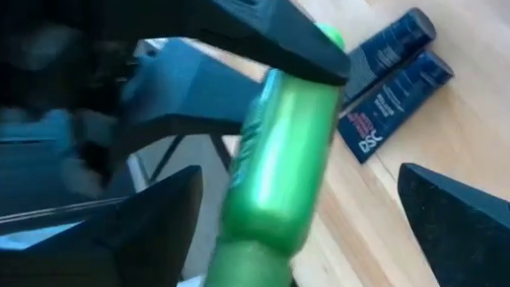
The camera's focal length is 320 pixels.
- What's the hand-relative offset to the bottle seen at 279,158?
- 1.1 cm to the left, 1.7 cm up and 1.5 cm back, gripper frame.
